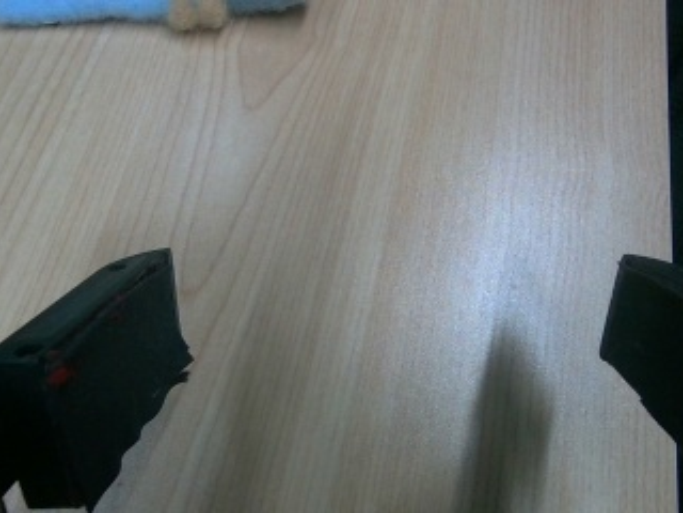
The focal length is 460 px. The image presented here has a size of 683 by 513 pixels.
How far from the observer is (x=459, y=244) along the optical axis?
0.411 ft

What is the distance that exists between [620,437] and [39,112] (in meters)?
0.180

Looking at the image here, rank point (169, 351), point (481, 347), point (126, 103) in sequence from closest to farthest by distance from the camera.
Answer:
1. point (169, 351)
2. point (481, 347)
3. point (126, 103)

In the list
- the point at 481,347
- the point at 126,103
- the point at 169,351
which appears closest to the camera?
the point at 169,351

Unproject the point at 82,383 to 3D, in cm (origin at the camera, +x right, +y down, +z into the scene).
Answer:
(-3.6, 1.8, 6.4)

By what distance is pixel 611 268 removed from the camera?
125 mm

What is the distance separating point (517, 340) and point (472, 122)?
0.216ft

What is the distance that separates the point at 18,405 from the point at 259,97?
10.7cm

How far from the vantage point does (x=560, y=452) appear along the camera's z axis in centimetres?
10.8

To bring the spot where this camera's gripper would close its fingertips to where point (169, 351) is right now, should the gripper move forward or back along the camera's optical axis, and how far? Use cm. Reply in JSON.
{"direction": "back", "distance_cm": 2.6}

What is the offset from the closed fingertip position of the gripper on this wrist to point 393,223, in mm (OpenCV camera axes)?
(3, -16, 14)

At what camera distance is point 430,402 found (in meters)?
0.111

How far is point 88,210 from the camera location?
126 millimetres

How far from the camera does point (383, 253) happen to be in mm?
124

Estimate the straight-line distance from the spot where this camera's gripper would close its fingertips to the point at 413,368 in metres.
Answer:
0.022

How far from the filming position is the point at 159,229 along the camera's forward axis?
0.124 meters

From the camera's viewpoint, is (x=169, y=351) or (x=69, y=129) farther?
(x=69, y=129)

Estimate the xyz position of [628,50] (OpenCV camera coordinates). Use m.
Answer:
(0.095, -0.068, 0.151)

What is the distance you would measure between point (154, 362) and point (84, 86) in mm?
101

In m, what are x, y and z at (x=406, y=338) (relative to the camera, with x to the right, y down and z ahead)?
(0.016, 0.021, 0.116)

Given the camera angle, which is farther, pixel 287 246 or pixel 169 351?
pixel 287 246

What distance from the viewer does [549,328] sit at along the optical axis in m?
0.118

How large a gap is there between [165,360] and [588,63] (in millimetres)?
153

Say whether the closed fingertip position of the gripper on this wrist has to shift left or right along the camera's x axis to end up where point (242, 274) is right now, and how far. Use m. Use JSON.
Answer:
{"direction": "left", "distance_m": 0.038}

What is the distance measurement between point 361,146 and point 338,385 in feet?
0.222

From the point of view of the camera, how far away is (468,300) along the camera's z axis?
0.120 m
